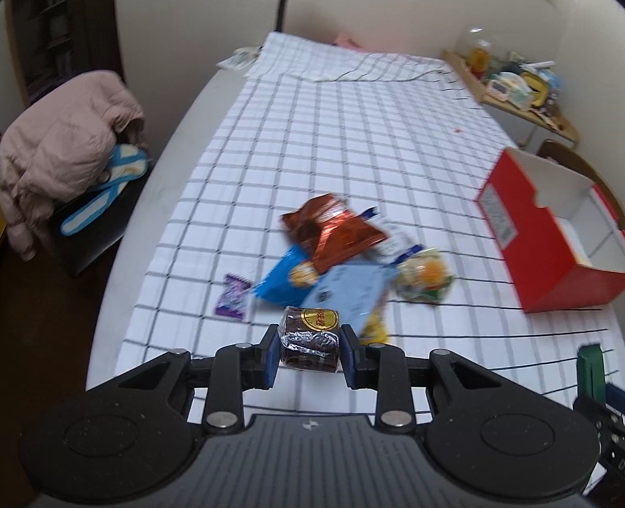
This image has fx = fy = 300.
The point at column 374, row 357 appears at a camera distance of 10.2 centimeters.
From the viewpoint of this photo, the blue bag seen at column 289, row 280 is 26.1 centimeters away.
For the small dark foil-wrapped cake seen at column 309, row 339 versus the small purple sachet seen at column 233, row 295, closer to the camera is the small dark foil-wrapped cake.
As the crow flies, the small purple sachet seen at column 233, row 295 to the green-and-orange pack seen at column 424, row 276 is 18.9 centimeters.
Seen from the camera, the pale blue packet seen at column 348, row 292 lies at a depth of 22.9 centimeters.
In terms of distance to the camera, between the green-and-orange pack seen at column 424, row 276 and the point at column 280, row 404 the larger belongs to the green-and-orange pack seen at column 424, row 276.
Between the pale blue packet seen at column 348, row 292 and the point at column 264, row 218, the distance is 16.3 centimeters.
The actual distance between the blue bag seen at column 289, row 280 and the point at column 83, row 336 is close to 97.9 centimeters.
